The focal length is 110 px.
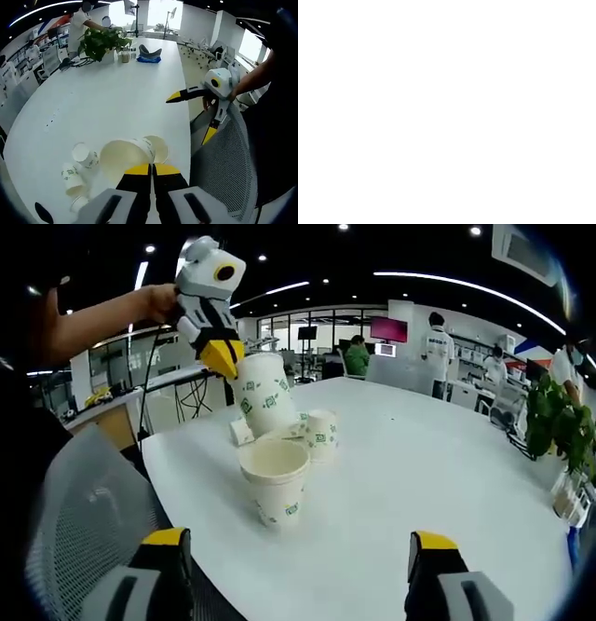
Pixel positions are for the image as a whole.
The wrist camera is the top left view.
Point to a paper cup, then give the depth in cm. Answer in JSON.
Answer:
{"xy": [126, 158], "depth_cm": 11.2}

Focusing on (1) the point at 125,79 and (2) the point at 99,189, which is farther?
(1) the point at 125,79

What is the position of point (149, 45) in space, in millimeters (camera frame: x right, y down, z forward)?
(6, -845, 1145)

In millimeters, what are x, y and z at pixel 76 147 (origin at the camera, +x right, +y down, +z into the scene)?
(-182, 88, 205)

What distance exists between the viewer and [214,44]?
232.5 centimetres

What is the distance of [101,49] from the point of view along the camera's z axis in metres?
0.56

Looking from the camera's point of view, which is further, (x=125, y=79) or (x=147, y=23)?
(x=147, y=23)

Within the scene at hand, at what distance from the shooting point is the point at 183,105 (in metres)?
0.44

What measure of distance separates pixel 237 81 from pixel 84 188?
0.46 meters

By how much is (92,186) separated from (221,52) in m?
3.62

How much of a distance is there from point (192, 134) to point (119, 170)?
0.34 m

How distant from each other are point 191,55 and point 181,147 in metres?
4.23

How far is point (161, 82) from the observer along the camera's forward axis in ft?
1.80

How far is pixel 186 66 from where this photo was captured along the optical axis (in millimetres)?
2688

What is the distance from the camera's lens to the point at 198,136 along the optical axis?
1.170ft

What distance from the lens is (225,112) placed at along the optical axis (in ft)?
0.70

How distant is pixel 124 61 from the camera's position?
2.319 ft

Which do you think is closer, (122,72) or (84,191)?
(84,191)
